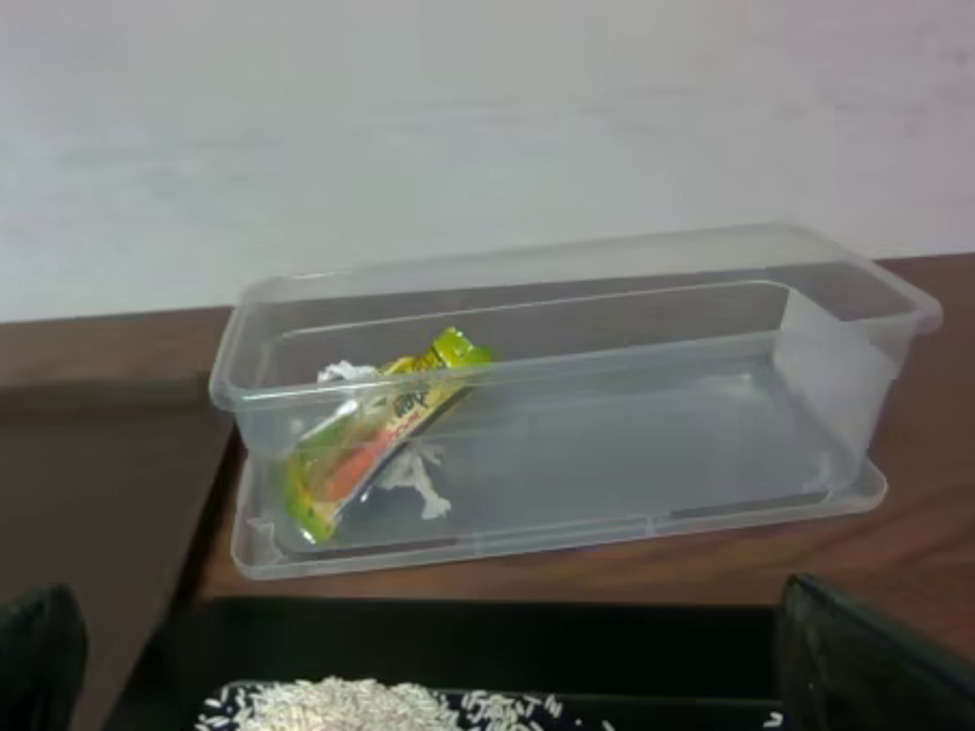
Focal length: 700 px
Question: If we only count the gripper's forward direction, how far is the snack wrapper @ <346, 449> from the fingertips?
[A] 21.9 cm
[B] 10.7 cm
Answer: [A]

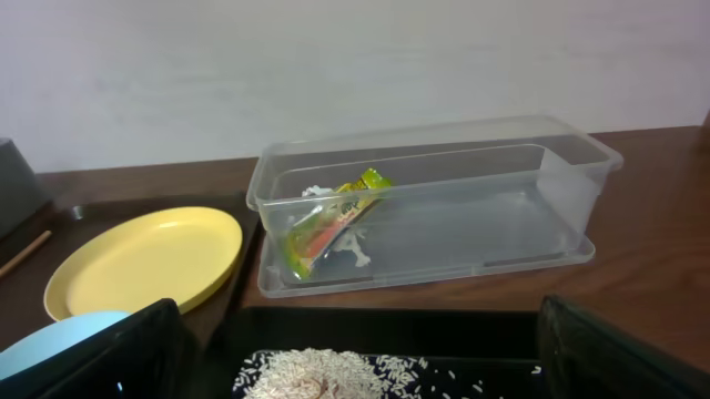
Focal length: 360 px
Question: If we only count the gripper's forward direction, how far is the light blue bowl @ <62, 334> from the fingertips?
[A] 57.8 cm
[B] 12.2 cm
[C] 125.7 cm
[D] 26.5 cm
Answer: [B]

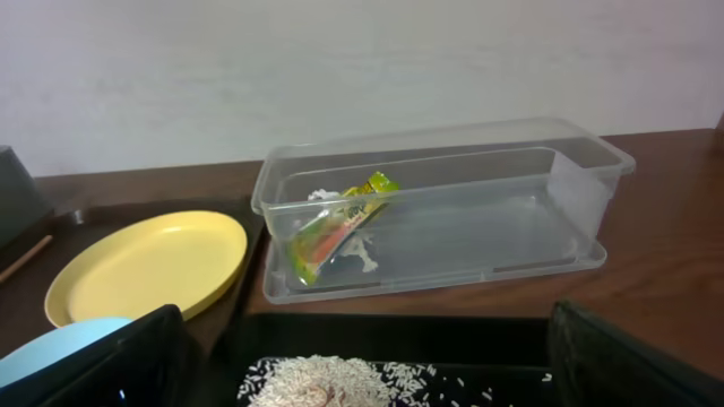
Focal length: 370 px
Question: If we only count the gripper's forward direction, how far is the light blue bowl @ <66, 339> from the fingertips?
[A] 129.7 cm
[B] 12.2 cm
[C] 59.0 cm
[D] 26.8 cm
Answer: [B]

